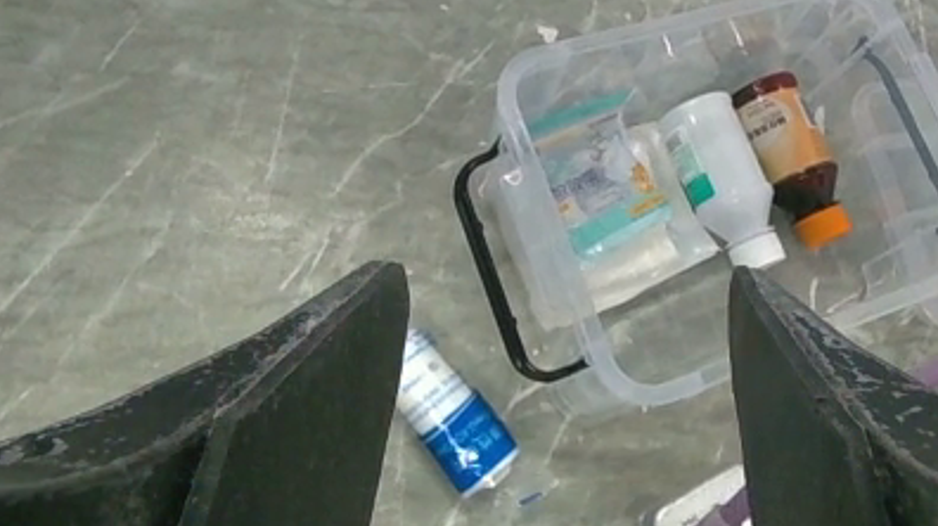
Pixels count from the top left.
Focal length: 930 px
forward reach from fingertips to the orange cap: 9.2 in
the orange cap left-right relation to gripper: right
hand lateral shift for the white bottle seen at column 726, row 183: right by 2.4 in
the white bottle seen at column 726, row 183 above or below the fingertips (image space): above
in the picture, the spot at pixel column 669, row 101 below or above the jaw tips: above
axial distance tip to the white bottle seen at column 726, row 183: 9.5 in
